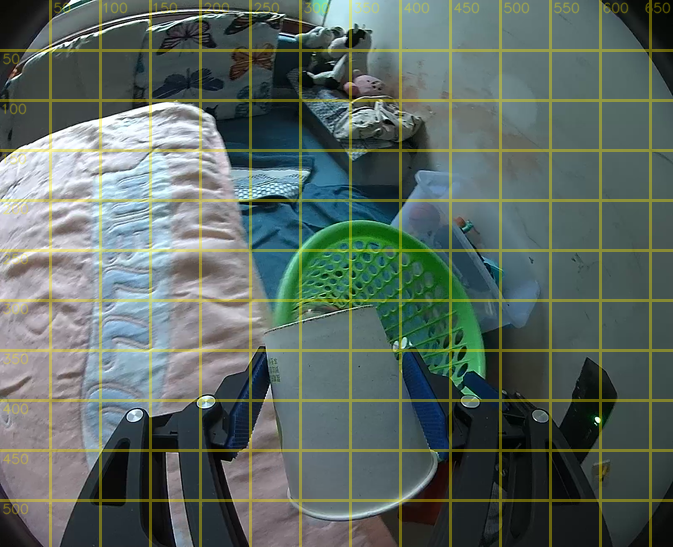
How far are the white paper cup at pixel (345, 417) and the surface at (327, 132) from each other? roughly 39.9 inches
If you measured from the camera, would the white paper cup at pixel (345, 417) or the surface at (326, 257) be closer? The white paper cup at pixel (345, 417) sits closer.
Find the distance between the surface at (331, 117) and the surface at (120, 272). 36.3 inches
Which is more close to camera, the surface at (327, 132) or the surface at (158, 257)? It looks like the surface at (158, 257) is nearer.
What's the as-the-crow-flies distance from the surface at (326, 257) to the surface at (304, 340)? Estimated: 7.5 inches.
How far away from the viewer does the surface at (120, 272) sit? Looks like 6.4 inches.
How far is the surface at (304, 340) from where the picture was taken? Looks like 4.1 inches.
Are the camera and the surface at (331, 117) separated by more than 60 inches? No
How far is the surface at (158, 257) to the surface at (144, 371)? I get 3.8 inches.
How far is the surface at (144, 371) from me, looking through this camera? It's roughly 5.6 inches from the lens.
